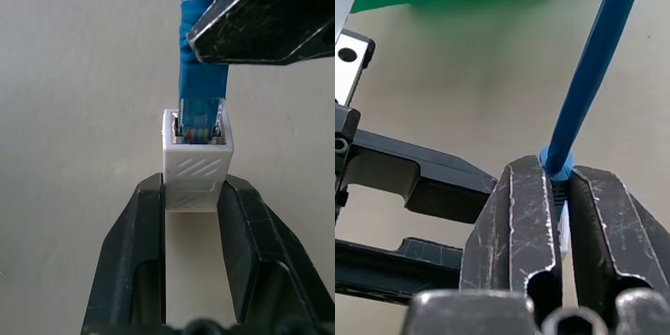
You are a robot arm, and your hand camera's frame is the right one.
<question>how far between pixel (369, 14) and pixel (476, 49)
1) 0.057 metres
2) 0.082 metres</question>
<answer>2)</answer>
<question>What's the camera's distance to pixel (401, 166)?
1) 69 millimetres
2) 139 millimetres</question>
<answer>2)</answer>
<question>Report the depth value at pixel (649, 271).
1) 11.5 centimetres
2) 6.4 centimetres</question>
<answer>2)</answer>
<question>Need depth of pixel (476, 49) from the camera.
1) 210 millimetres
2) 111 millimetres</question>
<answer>1)</answer>
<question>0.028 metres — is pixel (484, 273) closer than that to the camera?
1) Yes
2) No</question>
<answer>2)</answer>
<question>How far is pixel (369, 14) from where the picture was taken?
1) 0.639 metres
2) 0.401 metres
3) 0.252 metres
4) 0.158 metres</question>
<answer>3)</answer>
